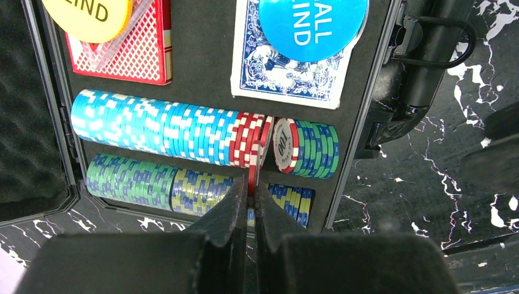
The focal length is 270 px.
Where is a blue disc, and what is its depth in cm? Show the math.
Location: (310, 27)
Edges: (262, 30), (360, 30)
Size in the image = 360 - 262 = 98 px
Physical size ~ 4.6 cm
Depth = focal length * physical size / size in the image = 270 * 4.6 / 98 = 12.7 cm
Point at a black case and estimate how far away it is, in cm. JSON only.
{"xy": [199, 36], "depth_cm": 15.6}
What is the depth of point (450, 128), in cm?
20.9
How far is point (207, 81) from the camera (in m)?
0.17
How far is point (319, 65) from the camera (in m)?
0.14
